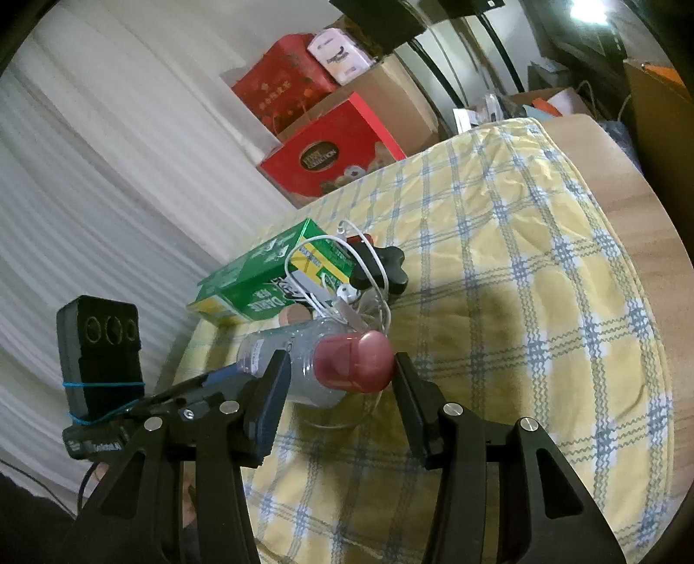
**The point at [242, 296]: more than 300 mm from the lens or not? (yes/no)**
no

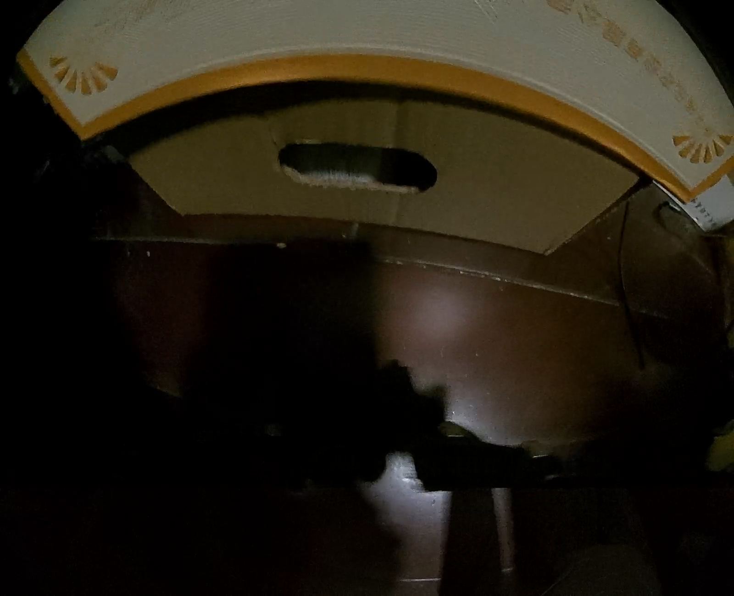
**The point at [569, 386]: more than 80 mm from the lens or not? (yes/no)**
yes

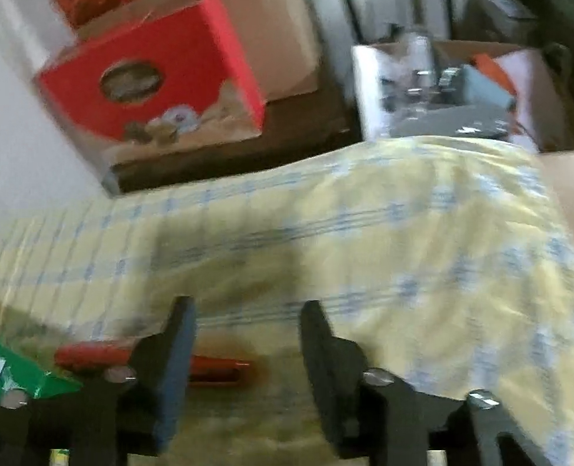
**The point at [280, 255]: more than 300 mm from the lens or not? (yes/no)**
no

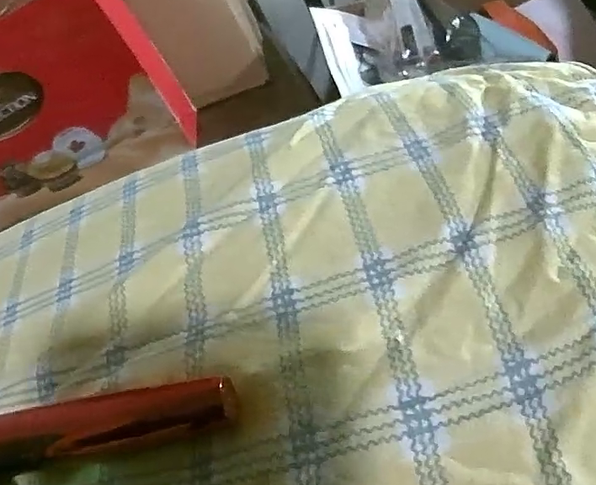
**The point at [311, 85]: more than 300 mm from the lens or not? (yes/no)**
yes

